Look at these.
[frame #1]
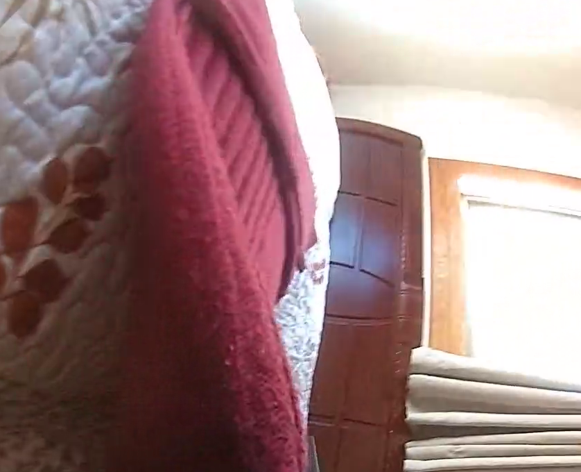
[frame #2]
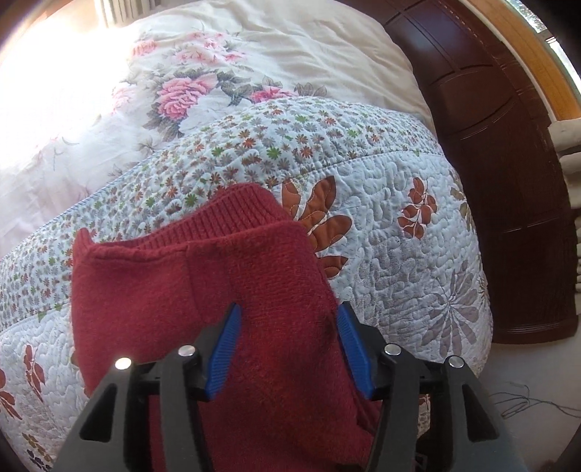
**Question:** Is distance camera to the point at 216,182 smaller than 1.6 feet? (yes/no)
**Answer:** yes

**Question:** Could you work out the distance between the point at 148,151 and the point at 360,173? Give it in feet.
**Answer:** 1.3

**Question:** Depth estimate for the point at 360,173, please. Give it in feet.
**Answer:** 0.8

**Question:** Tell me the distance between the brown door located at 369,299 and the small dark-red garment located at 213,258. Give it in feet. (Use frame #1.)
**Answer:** 4.5

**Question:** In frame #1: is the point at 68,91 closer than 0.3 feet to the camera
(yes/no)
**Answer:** no

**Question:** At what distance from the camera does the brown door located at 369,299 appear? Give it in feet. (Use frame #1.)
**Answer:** 4.7

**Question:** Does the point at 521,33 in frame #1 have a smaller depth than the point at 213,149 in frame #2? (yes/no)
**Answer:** no

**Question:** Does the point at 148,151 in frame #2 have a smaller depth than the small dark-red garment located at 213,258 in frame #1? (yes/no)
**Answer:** no

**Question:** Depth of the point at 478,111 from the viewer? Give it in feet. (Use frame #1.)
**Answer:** 6.9

